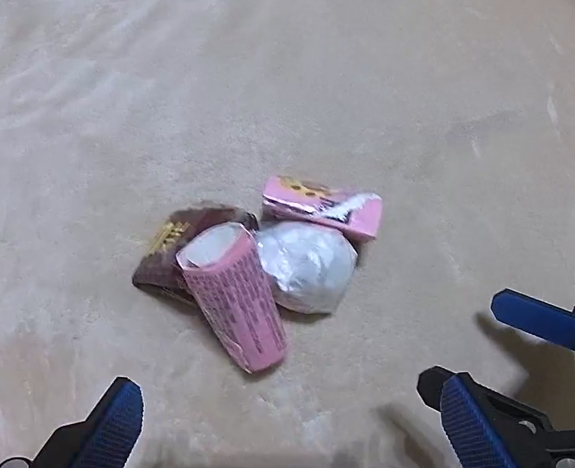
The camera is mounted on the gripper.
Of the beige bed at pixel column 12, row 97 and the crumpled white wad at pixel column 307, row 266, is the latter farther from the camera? no
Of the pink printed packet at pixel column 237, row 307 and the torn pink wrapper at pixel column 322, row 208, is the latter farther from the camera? yes
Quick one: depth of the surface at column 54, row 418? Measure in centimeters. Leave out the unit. 19
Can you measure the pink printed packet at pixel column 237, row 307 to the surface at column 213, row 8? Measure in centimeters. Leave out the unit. 27
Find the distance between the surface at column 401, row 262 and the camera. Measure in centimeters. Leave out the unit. 25
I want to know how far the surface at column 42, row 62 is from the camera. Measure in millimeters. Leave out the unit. 295
